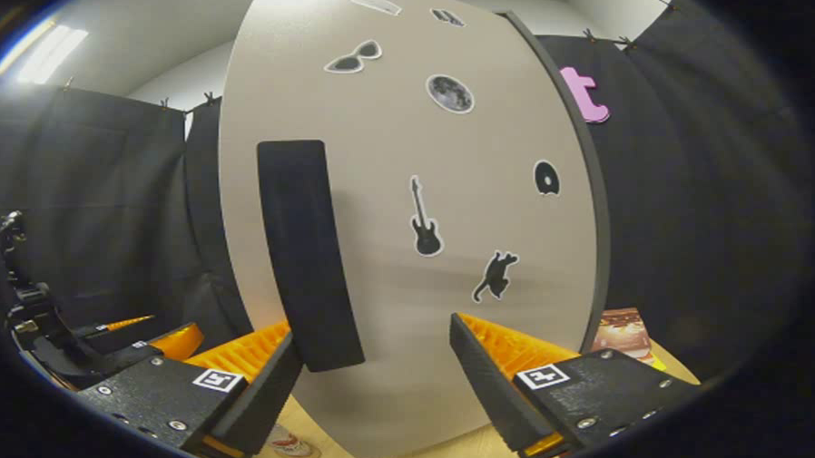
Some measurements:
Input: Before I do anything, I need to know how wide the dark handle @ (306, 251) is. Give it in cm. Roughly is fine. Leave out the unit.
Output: 3
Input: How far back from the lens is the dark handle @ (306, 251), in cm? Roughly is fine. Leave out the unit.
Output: 12
